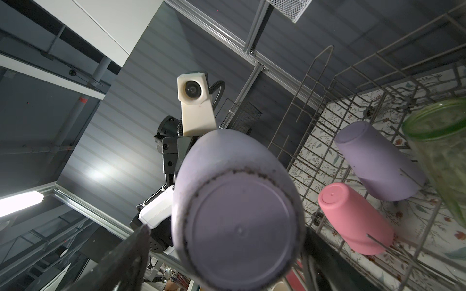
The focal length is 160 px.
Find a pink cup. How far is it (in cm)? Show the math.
Pixel: (355, 218)
Edges: (339, 233), (370, 204)
Size in pixels = √((370 - 339)² + (233 - 204)²) = 42 px
Real size ≈ 7.0 cm
Distance = focal length · real size / size in pixels = 160 · 7.0 / 42 = 26.7 cm
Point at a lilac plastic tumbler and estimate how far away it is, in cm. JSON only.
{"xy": [374, 158], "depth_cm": 27.4}
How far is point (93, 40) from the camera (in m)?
1.694
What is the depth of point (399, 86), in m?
0.463
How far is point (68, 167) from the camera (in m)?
0.778
